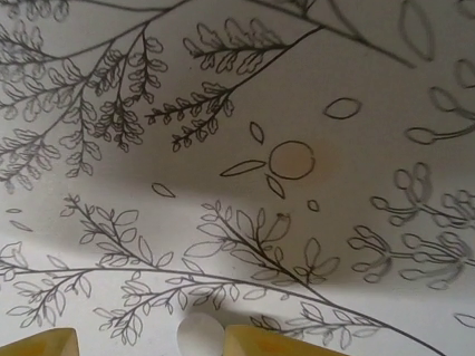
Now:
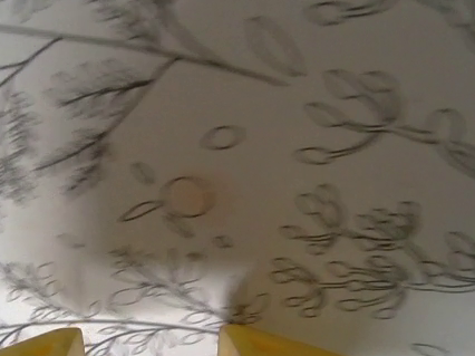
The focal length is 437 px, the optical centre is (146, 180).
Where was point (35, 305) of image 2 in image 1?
[105, 250]
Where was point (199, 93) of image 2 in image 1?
[332, 63]
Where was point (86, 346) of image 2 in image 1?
[146, 294]
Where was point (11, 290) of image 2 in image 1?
[84, 234]
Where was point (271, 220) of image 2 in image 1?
[363, 190]
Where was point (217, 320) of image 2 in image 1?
[285, 279]
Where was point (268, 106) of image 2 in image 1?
[392, 85]
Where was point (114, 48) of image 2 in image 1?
[263, 8]
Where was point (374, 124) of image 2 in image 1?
out of view
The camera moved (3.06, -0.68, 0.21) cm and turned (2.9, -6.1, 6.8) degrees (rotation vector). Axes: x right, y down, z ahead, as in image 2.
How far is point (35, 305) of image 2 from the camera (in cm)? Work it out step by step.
Match in image 1: (105, 250)
Lens distortion: small
With the camera's turn undone = (105, 250) rotated by (-2.9, 6.1, -6.8) degrees = (161, 274)
Disparity in x = 161 − 35 = 126 px
Pixels from centre = 161 − 146 = 15 px
Depth = (focal length × move right − pixels from centre × move ahead) ÷ disparity = (437 × 3.06 − 15 × 0.21) ÷ 126 = (1337.22 − 3.15) ÷ 126 = 1334.07 ÷ 126 = 10.6 cm
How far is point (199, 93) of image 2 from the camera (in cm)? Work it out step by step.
Match in image 1: (332, 63)
Lens distortion: small
With the camera's turn undone = (332, 63) rotated by (-2.9, 6.1, -6.8) degrees = (372, 56)
Disparity in x = 372 − 199 = 173 px
Pixels from centre = 372 − 146 = 226 px
Depth = (focal length × move right − pixels from centre × move ahead) ÷ disparity = (437 × 3.06 − 226 × 0.21) ÷ 173 = (1337.22 − 47.46) ÷ 173 = 1289.76 ÷ 173 = 7.5 cm
